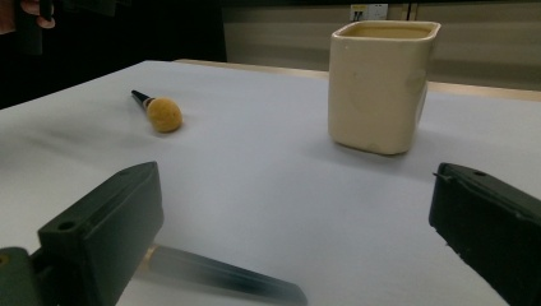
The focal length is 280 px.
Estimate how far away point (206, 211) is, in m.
0.23
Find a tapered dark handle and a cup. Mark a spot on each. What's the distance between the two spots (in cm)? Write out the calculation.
Tapered dark handle: pixel (174, 263), depth ~ 17.6 cm
Cup: pixel (380, 49), depth ~ 21.6 cm
Offset across the image ~ 21.2 cm
Depth offset = 21.6 - 17.6 = 4.0 cm
Distance = sqrt(offset across the image**2 + depth offset**2) = sqrt(21.2**2 + 4.0**2) = 21.6 cm
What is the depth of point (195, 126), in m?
0.36
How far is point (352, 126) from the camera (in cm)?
26.5
